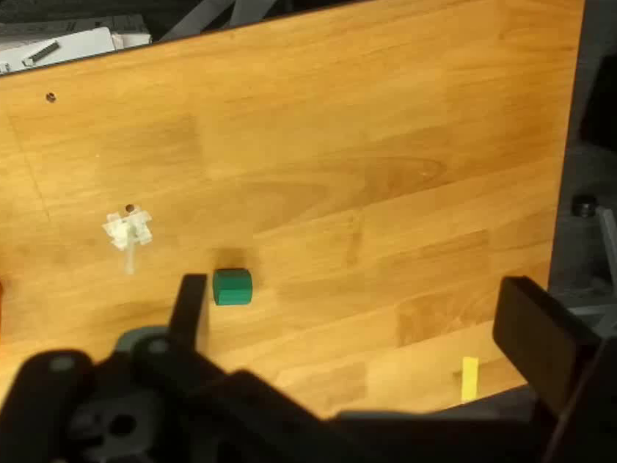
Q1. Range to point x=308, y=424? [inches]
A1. Approximately 3.4 in

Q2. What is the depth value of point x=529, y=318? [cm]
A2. Approximately 14.9 cm

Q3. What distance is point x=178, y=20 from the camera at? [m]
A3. Approximately 1.141 m

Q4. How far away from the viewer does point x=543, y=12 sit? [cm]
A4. Approximately 59.0 cm

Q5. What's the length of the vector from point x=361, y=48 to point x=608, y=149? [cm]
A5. Approximately 126.0 cm

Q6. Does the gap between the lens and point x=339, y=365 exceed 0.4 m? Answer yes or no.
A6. Yes

